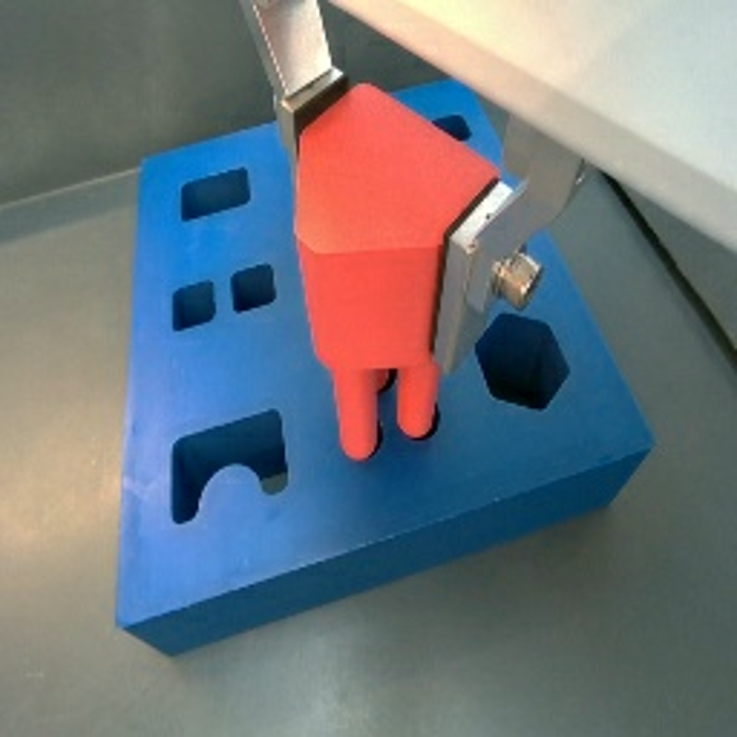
1. The red block near <372, 257> and the spot at <234, 228>: which one is nearer to the camera? Return JSON.
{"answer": "red block near <372, 257>"}
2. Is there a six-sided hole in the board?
Yes, there is
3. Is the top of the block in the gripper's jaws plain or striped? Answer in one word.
Plain
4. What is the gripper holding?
A red block with pegs
5. Would you say the spot at <142, 30> or the spot at <64, 675> is farther from the camera? Return JSON.
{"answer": "spot at <142, 30>"}
6. Report the depth value at the spot at <21, 459>. [cm] Return JSON.
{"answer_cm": 26.5}
